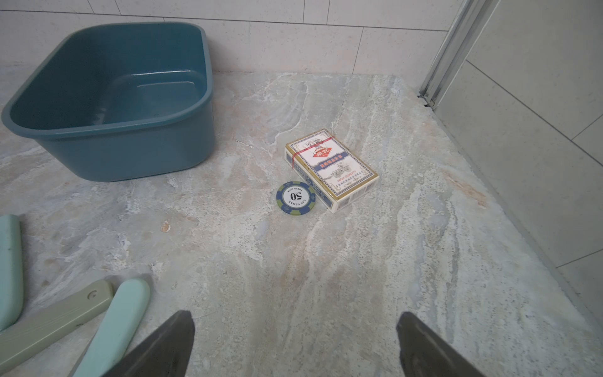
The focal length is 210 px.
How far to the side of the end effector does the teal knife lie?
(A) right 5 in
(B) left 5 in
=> (B) left 5 in
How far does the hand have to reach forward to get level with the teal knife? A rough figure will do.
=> 1 in
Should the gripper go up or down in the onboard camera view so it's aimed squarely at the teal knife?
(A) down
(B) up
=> (A) down
